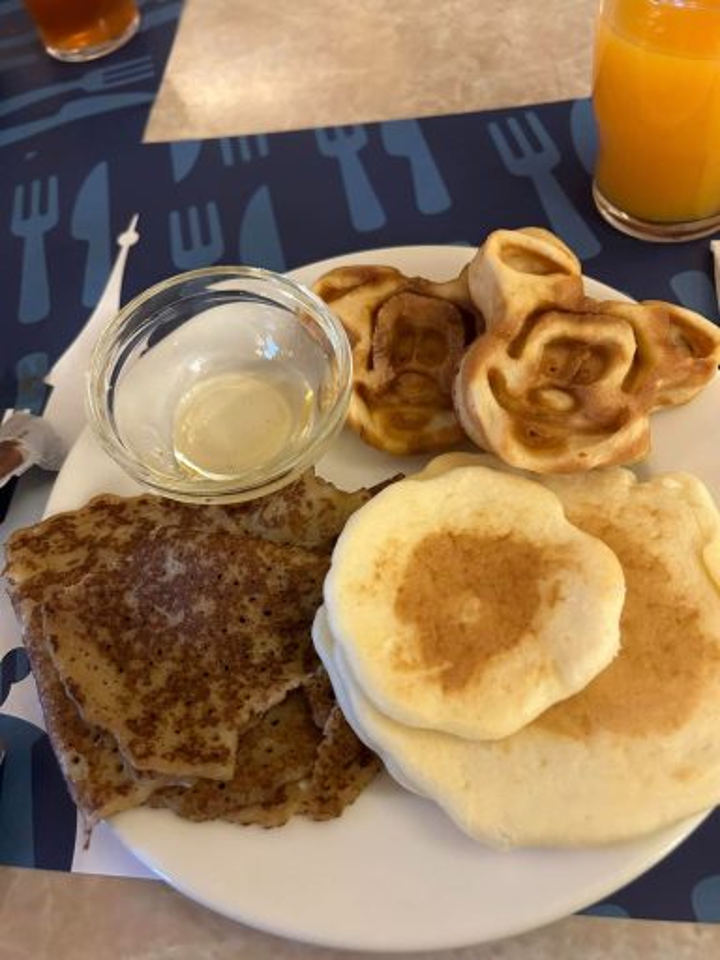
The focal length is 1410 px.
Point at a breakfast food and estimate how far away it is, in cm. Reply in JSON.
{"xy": [156, 606], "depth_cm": 43.4}
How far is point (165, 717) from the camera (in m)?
0.418
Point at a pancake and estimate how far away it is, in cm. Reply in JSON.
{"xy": [471, 602], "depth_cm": 41.4}
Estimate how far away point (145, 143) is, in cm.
63.0
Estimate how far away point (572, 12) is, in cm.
65.3
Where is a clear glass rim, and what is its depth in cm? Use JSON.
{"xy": [254, 475], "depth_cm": 45.5}
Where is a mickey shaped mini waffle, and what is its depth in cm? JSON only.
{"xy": [402, 353], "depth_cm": 48.2}
